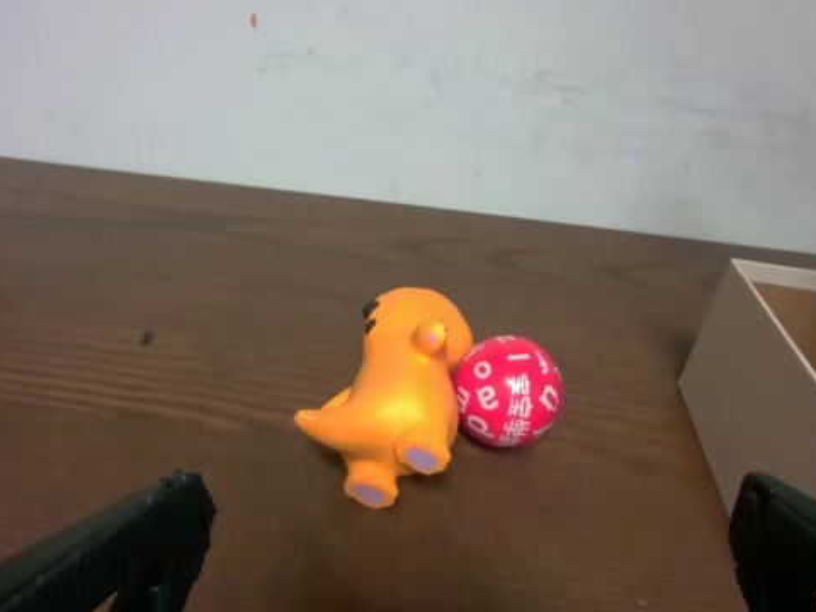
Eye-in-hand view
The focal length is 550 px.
If the orange dinosaur at 386,422 were picked up and set down at the red numbered ball at 509,381, which way would it have moved across the image: left or right?
Right

Would moving the gripper ahead by 8 centimetres leave its fingertips short of the red numbered ball at 509,381?
Yes

Does a forward move of 8 centimetres take the gripper's fingertips past the orange dinosaur at 386,422?
No

